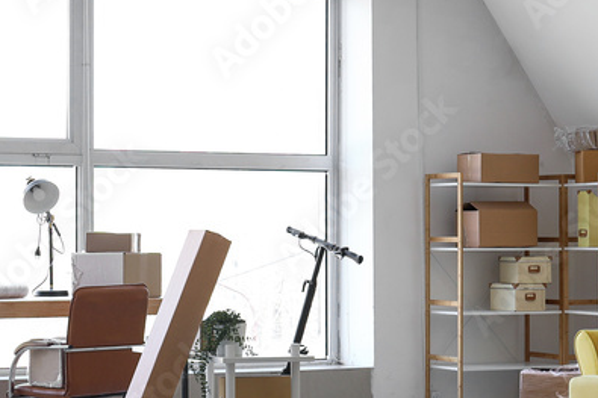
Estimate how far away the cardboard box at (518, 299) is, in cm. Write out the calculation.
Endpoints: (490, 296), (546, 298)
True size ≈ 32.3 cm
Size in pixels = sqrt((546 - 490)^2 + (298 - 296)^2) = 56 px
Focal length ≈ 1390 px
Distance from the camera = focal length * true size / size in pixels = 1390 * 32.3 / 56 = 801.7 cm
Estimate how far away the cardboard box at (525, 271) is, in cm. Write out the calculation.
Endpoints: (499, 269), (552, 269)
True size ≈ 30.6 cm
Size in pixels = 552 - 499 = 53 px
Distance from the camera = focal length * true size / size in pixels = 1390 * 30.6 / 53 = 802.5 cm
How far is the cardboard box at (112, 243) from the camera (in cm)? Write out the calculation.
Endpoints: (85, 242), (140, 242)
True size ≈ 28.0 cm
Size in pixels = 140 - 85 = 55 px
Distance from the camera = focal length * true size / size in pixels = 1390 * 28.0 / 55 = 707.6 cm
